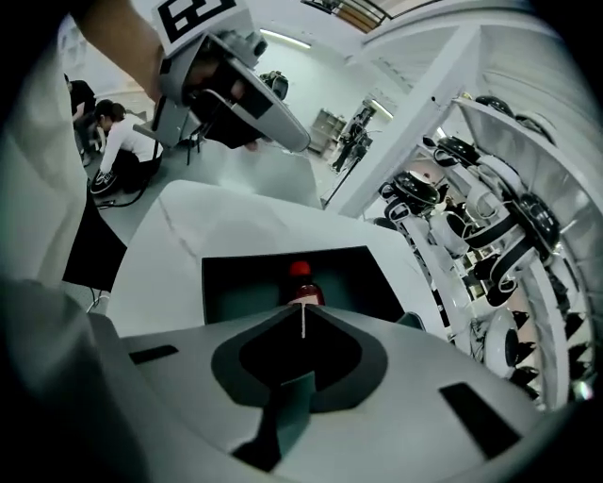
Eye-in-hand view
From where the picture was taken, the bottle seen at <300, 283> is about 17 cm away.
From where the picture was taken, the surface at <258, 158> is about 197 cm away.
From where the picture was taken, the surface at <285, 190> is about 178 cm away.
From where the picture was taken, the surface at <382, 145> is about 88 cm away.
